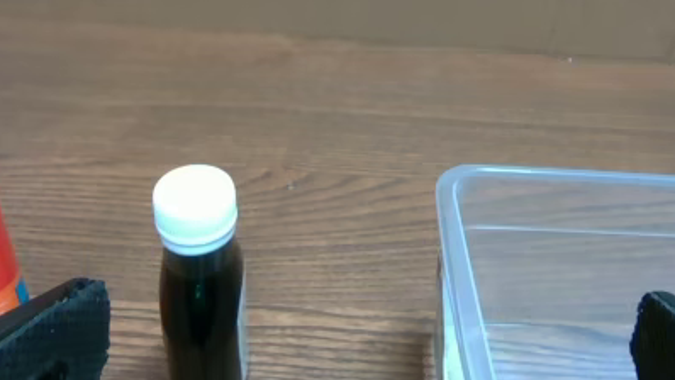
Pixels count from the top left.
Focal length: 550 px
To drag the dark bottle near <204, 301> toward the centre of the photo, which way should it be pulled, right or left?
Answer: Right
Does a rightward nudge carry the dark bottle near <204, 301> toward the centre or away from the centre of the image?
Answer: Toward the centre
